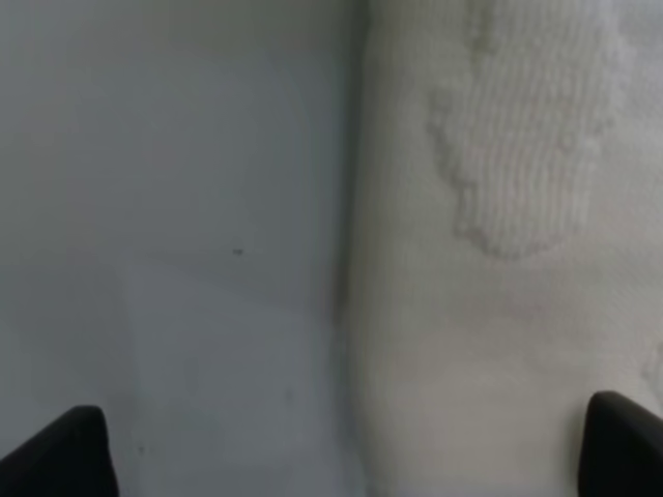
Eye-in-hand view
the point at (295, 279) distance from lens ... 4.7in
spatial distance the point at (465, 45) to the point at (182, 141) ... 2.0in
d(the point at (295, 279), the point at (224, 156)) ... 1.0in
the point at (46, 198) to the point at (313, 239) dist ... 2.0in
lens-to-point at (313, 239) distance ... 4.6in
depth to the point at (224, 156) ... 4.4in
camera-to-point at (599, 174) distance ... 4.3in
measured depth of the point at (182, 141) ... 4.4in
